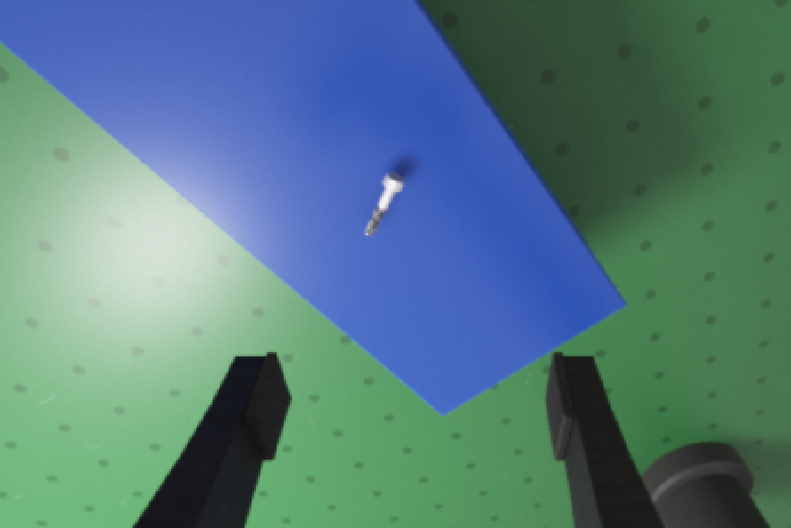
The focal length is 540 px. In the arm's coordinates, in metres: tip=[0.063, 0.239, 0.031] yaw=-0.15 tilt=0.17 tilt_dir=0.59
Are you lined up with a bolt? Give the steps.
Bolt: at (384, 201)
Going straight down, the gripper lands at: (402, 204)
Offset right in the image ≈ -0.006 m
Offset up in the image ≈ 0.005 m
Image right, in the arm's axes = (cos(yaw), sin(yaw)) = (cos(-0.15), sin(-0.15)) = (0.989, -0.149)
Image up, in the arm's axes = (-sin(yaw), cos(yaw)) = (0.149, 0.989)
Move = offset right × image right + offset up × image up = -0.006 × (0.989, -0.149) + 0.005 × (0.149, 0.989) = (-0.005, 0.006) m
New position = tip + move = (0.063, 0.239) + (-0.005, 0.006) = (0.058, 0.245) m
Distance to move = √((-0.005)² + 0.006²) = 0.008 m
Lined up (within 0.02 m)? 0.008 < 0.02, so yes
